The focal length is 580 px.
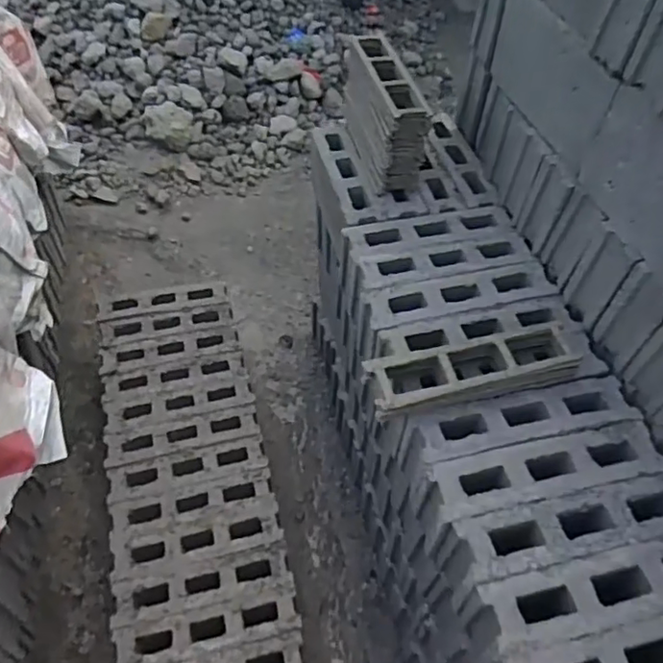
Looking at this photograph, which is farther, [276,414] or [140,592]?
[276,414]

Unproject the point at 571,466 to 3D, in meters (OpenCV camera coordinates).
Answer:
(0.401, 0.226, 0.974)

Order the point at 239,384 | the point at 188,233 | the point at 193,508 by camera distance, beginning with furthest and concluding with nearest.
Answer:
the point at 188,233, the point at 239,384, the point at 193,508

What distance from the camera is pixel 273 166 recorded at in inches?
112.12

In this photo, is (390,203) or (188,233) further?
(188,233)

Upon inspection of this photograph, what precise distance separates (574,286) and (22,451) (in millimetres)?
1092

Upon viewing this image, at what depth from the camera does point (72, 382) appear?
2050mm

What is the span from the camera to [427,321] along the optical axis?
1.17 metres

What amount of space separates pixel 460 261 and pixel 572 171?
10.92 inches

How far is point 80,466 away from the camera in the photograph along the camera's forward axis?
5.865 ft

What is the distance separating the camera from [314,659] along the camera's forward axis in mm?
1490

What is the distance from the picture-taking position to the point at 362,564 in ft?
5.49

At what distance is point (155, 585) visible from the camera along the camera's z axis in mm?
1348

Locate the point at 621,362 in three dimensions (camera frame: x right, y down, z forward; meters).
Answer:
(0.533, 0.057, 1.072)

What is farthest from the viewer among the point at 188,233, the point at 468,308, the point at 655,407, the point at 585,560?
the point at 188,233

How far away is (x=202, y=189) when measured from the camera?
8.924 ft

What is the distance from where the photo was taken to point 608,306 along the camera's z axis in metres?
1.07

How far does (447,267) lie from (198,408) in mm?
827

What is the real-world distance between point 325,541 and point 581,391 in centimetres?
95.2

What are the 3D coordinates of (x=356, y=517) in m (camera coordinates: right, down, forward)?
(0.077, 0.562, 1.760)

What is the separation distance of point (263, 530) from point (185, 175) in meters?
1.90

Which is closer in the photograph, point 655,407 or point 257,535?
point 655,407

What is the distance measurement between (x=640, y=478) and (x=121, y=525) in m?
1.16
